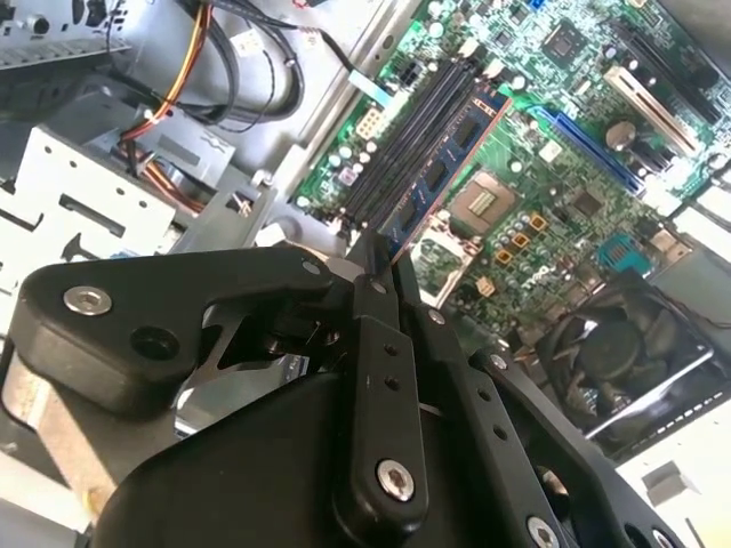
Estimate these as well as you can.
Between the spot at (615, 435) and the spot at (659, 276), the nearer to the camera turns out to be the spot at (615, 435).
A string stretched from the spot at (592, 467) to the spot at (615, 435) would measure 0.222m.
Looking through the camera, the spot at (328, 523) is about 0.060m away.
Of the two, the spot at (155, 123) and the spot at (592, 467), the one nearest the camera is the spot at (592, 467).
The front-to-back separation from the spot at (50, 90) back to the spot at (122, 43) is 0.063m.
